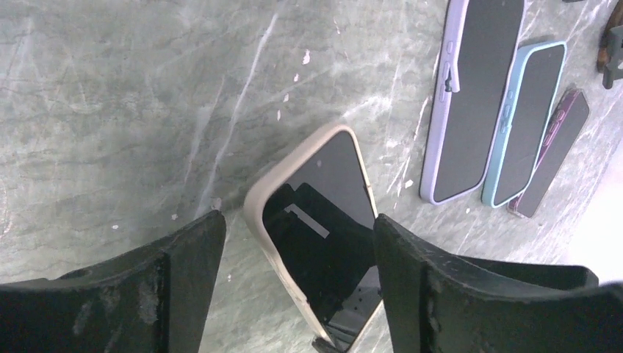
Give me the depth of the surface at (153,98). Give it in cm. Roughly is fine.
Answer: 12
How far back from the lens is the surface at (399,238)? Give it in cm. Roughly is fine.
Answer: 11
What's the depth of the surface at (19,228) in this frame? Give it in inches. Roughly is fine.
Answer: 4
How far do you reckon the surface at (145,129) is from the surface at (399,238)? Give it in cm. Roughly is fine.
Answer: 10
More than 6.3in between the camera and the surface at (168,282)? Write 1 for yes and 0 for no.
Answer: 0
